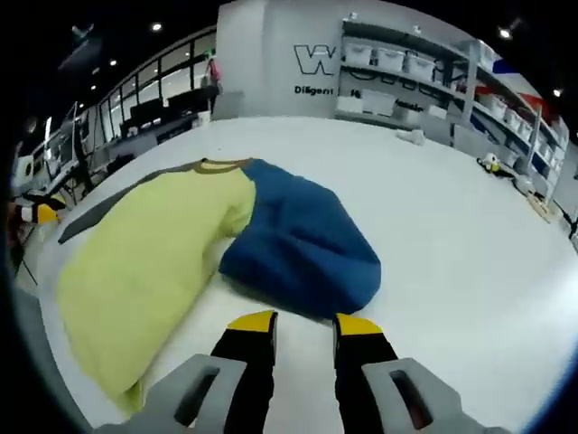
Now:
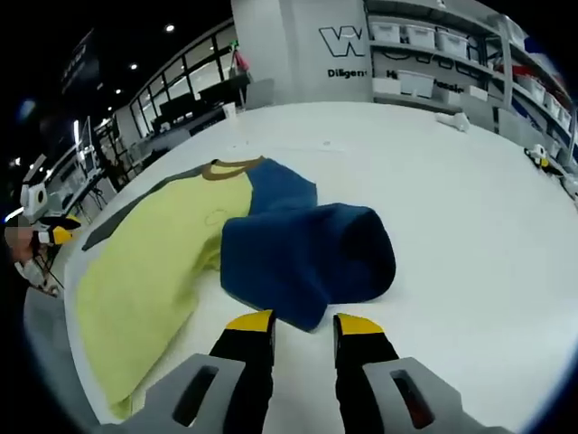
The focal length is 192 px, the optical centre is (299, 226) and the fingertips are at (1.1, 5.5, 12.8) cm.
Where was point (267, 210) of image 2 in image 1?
[269, 203]
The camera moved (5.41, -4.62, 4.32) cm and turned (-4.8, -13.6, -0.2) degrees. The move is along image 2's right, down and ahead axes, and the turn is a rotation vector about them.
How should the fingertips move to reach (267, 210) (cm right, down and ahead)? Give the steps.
In image 1: (269, 203)
Lens distortion: small
With the camera's turn undone = (269, 203) rotated by (4.8, 13.6, 0.2) degrees = (315, 187)
Disparity in x = 315 - 267 = 48 px
Pixels from centre = 315 - 299 = 16 px
Depth = (focal length × move right - pixels from centre × move ahead) / disparity = (192 × 5.41 - 16 × 4.32) / 48 = (1038.72 - 69.12) / 48 = 969.6 / 48 = 20.2 cm
Right of the camera = (x - centre x) × depth / focal length = (267 - 299) × 20.2 / 192 = -3.4 cm
Down from the camera = (y - centre y) × depth / focal length = (210 - 226) × 20.2 / 192 = -1.7 cm
From the fingertips = (right, down, depth) - fingertips = (-3.4, -1.7, 20.2) - (1.1, 5.5, 12.8) = (-4.5, -7.2, 7.4) cm
Is that point where the fingertips would close? no
